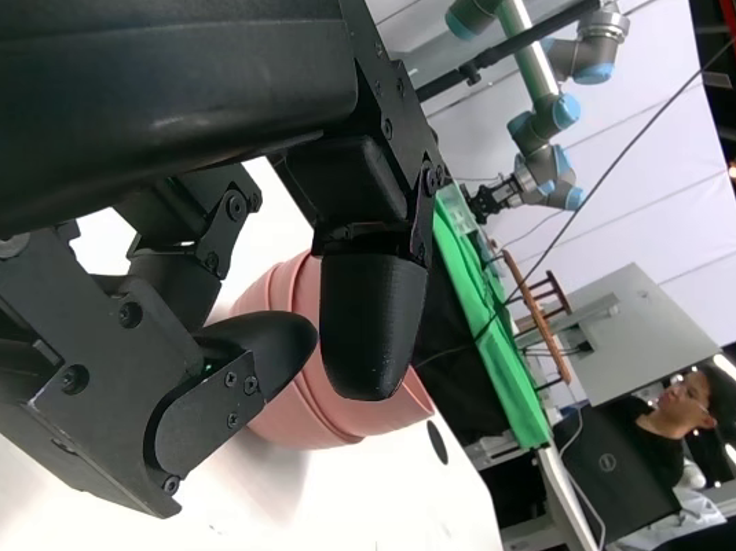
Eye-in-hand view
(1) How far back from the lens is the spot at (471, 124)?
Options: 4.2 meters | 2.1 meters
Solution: 2.1 meters
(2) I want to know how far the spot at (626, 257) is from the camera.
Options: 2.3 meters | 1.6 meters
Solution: 2.3 meters
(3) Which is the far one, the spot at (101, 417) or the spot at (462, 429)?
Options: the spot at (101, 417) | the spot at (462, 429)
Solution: the spot at (462, 429)
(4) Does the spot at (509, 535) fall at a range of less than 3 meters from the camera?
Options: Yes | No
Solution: Yes
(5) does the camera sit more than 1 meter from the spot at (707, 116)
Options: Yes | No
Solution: Yes
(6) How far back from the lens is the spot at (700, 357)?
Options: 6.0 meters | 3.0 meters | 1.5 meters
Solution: 1.5 meters
